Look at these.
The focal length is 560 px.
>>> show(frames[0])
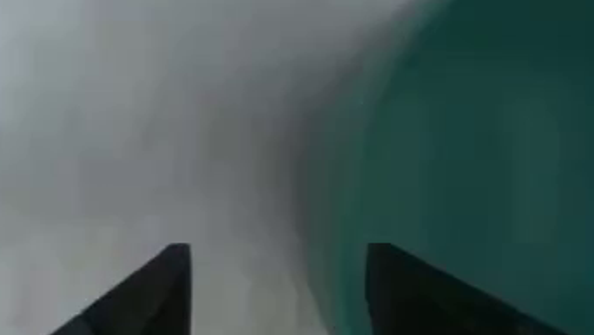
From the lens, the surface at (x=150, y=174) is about 21.7 cm away.
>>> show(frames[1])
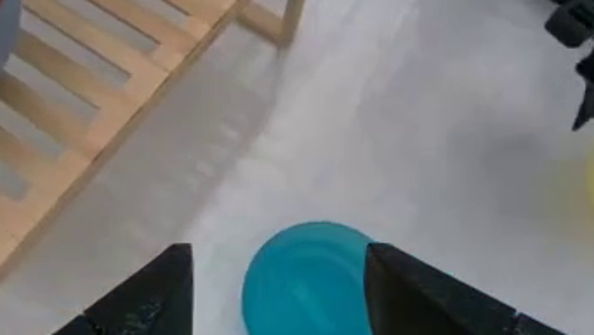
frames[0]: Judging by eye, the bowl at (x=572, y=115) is 25.1 cm from the camera.
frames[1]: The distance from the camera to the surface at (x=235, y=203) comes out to 48.7 cm.
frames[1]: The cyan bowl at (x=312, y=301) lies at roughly 45.5 cm from the camera.
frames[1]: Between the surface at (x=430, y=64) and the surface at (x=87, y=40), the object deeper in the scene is the surface at (x=430, y=64).
